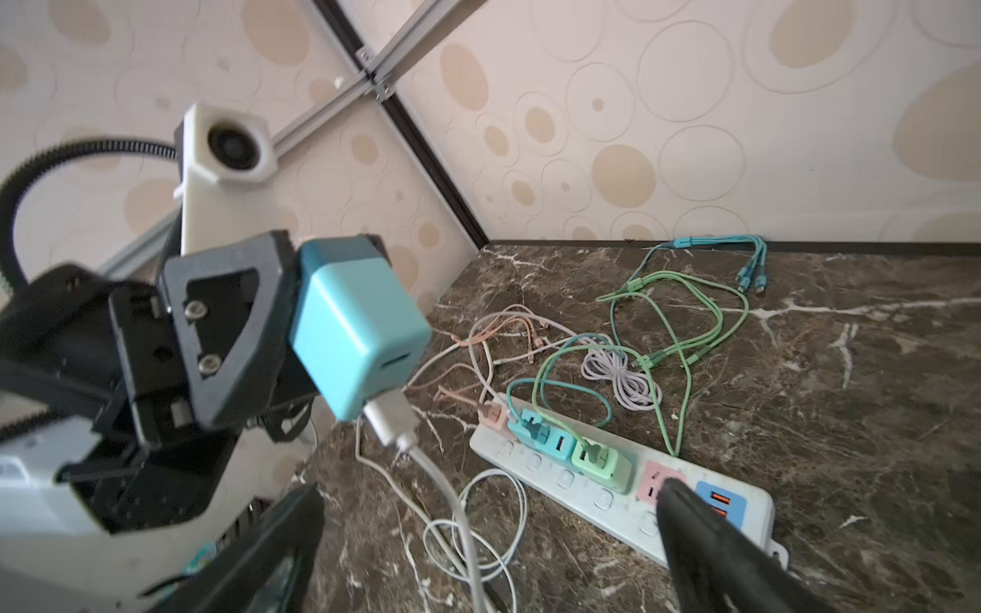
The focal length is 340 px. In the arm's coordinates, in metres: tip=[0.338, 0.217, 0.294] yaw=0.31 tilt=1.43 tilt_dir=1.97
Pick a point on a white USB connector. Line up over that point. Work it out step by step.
White USB connector: pixel (390, 419)
Going straight down, the gripper lands: below the image
Error right in the image ≈ -0.025 m
Error up in the image ≈ 0.023 m
Image right, in the arm's axes = (cos(yaw), sin(yaw)) = (cos(0.31), sin(0.31)) = (0.952, 0.305)
Image up, in the arm's axes = (-sin(yaw), cos(yaw)) = (-0.305, 0.952)
Move = error right × image right + error up × image up = -0.025 × (0.952, 0.305) + 0.023 × (-0.305, 0.952) = (-0.031, 0.014) m
New position = tip + move = (0.338, 0.217) + (-0.031, 0.014) = (0.307, 0.231) m
Length of the move = √((-0.031)² + 0.014²) = 0.034 m
Lined up before the move (within 0.02 m)? 0.034 ≥ 0.02, so no
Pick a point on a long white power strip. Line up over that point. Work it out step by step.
Long white power strip: pixel (599, 498)
Going straight down, the gripper lands: below the image
Error right in the image ≈ -0.028 m
Error up in the image ≈ 0.109 m
Image right, in the arm's axes = (cos(yaw), sin(yaw)) = (cos(0.31), sin(0.31)) = (0.952, 0.305)
Image up, in the arm's axes = (-sin(yaw), cos(yaw)) = (-0.305, 0.952)
Move = error right × image right + error up × image up = -0.028 × (0.952, 0.305) + 0.109 × (-0.305, 0.952) = (-0.060, 0.095) m
New position = tip + move = (0.338, 0.217) + (-0.060, 0.095) = (0.278, 0.312) m
Length of the move = √((-0.060)² + 0.095²) = 0.112 m
Lined up before the move (within 0.02 m)? 0.112 ≥ 0.02, so no
